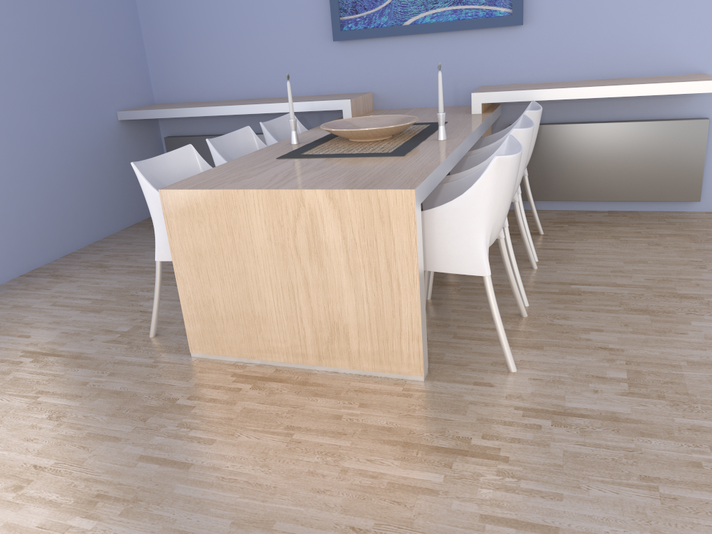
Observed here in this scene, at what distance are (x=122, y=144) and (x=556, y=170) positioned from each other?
3.11 m

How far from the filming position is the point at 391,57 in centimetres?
419

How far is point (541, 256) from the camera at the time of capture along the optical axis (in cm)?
338

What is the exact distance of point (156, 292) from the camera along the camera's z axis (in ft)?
8.93

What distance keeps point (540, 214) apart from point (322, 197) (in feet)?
7.89

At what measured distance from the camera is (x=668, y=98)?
12.3 feet

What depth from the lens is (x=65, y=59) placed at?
4054mm

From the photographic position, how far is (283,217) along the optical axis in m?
2.21

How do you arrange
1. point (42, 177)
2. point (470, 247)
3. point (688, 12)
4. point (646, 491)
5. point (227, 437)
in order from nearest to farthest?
1. point (646, 491)
2. point (227, 437)
3. point (470, 247)
4. point (688, 12)
5. point (42, 177)

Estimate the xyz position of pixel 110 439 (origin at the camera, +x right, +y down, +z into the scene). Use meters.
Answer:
(-0.83, 0.58, 2.07)

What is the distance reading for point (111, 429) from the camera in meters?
2.13

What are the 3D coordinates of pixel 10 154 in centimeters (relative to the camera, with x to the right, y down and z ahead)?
(-207, -67, 369)

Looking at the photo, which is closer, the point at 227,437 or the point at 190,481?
the point at 190,481

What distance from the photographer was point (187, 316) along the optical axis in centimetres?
252

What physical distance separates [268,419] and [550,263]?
6.06 feet

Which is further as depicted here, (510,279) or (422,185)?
(510,279)

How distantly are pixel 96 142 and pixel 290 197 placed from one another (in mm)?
2772

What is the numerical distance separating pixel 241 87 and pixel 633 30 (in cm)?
269

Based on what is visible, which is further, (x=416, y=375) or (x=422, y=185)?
(x=416, y=375)

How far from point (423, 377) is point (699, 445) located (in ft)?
2.91

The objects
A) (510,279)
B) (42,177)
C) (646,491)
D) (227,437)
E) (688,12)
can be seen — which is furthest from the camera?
(42,177)

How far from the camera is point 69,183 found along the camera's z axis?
413cm

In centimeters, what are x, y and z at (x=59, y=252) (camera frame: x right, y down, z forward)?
(-196, -9, 407)
